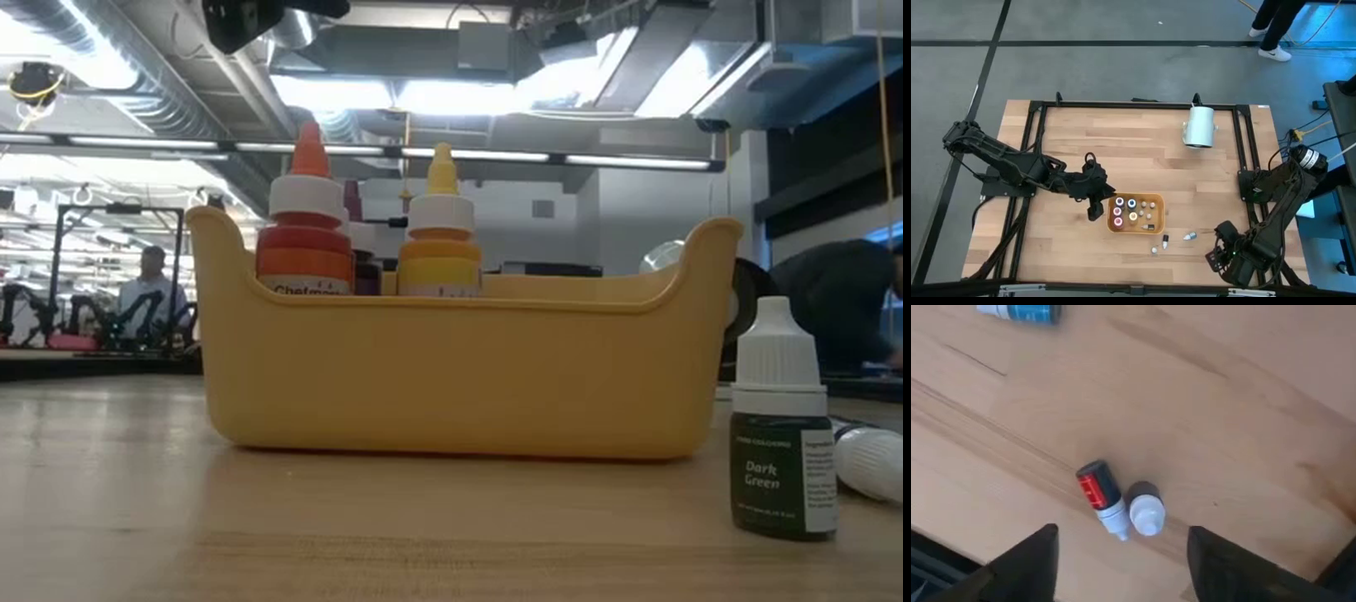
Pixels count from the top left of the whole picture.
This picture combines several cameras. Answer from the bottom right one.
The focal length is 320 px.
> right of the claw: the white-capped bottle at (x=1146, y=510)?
yes
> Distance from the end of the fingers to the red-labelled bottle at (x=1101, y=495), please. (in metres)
0.070
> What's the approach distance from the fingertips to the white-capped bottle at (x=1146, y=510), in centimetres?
5.5
